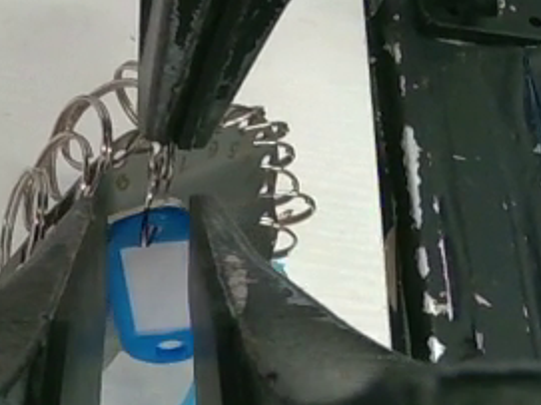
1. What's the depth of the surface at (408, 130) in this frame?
Around 13.3 inches.
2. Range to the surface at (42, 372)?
It's about 2.8 inches away.
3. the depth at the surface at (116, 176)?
Approximately 5.9 inches.
